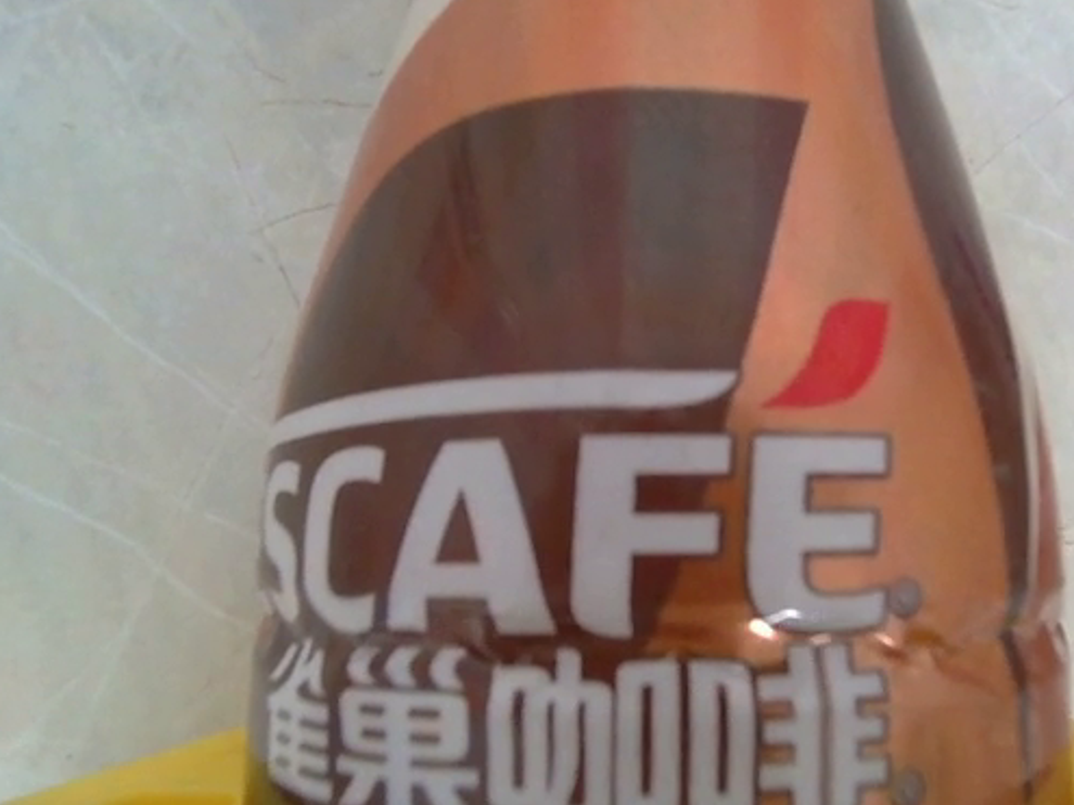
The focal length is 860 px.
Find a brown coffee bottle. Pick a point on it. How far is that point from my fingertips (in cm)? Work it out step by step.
Where the fingertips would meet: pixel (652, 739), depth ≈ 9.3 cm
Brown coffee bottle: pixel (658, 439), depth ≈ 5.5 cm
Ahead = object depth - fingertip depth = 5.5 - 9.3 = -3.8 cm
Right of the fingertips ≈ 0.0 cm
Down from the fingertips ≈ -3.4 cm
Total distance = sqrt(ahead^2 + right^2 + down^2) = sqrt((-3.8)^2 + 0.0^2 + (-3.4)^2) = 5.1 cm
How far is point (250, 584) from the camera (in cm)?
9.2
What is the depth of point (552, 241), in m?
0.059
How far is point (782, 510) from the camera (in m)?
0.055
